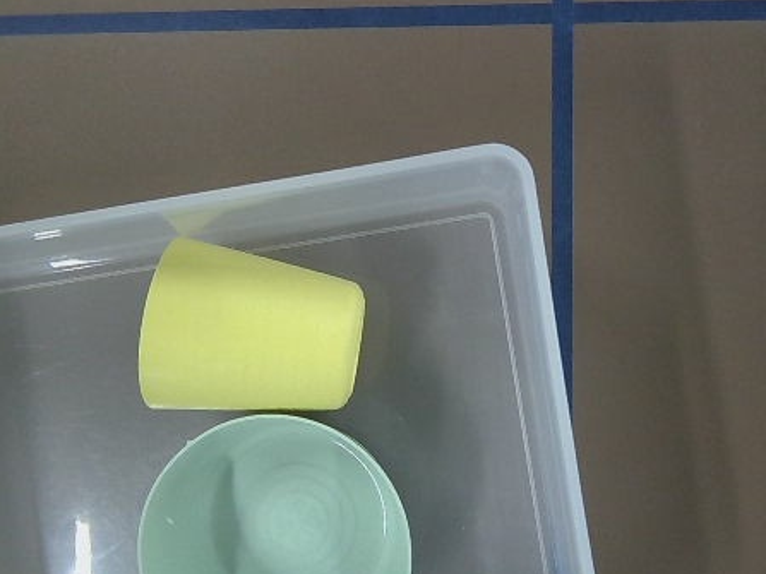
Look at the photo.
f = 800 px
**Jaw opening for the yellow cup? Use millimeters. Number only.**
91

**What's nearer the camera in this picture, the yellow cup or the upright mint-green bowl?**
yellow cup

